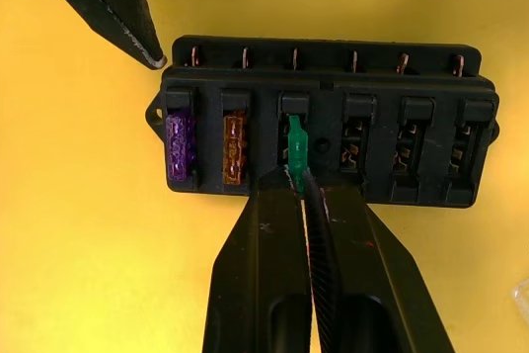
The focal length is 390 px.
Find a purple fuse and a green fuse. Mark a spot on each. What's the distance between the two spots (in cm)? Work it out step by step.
Purple fuse: pixel (180, 124), depth ≈ 10.5 cm
Green fuse: pixel (298, 138), depth ≈ 10.2 cm
Difference across the image ≈ 3.2 cm
Depth difference = 10.5 - 10.2 = 0.3 cm
Straight-line distance = √(difference across the image² + depth difference²) = √(3.2² + 0.3²) = 3.2 cm
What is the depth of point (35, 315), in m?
0.165
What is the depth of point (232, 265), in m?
0.062
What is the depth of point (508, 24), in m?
0.126
